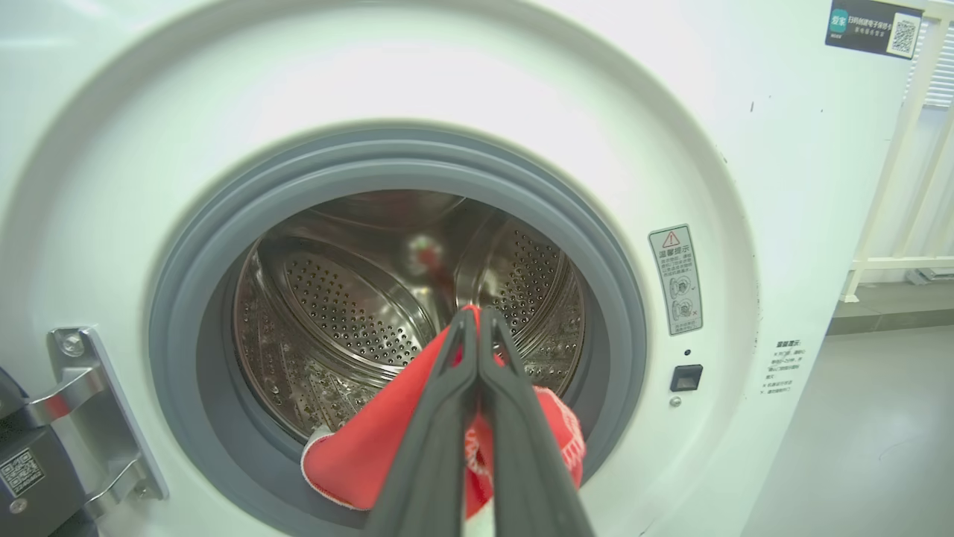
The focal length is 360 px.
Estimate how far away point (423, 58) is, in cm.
17.8
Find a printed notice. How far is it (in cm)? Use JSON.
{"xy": [671, 241], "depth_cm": 23.5}
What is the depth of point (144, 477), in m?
0.247
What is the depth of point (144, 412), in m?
0.234
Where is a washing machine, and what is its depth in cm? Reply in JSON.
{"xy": [306, 172], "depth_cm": 19.5}
